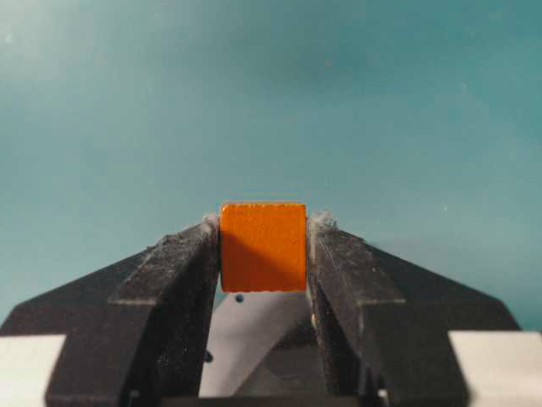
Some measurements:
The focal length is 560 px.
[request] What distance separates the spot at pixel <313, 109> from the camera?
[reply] Around 13 inches.
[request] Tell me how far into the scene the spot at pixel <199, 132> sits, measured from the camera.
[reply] Around 13 inches.
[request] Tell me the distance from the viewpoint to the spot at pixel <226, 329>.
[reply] Around 12 inches.
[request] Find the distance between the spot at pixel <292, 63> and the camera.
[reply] Around 13 inches.
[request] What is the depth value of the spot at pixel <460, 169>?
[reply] Around 12 inches.
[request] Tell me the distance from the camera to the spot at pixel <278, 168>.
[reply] Around 13 inches.
